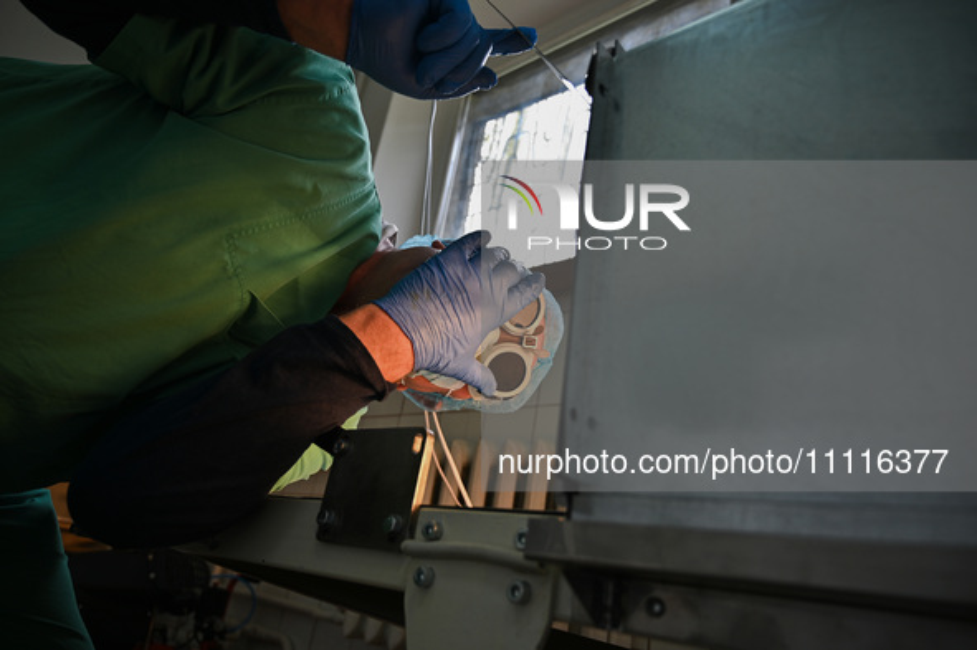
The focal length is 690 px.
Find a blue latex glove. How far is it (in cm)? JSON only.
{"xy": [460, 306], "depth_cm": 72.0}
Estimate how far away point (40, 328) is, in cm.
56.9
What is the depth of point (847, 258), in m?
0.366
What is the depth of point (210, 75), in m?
0.622
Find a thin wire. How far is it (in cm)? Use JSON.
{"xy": [438, 465], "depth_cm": 76.4}
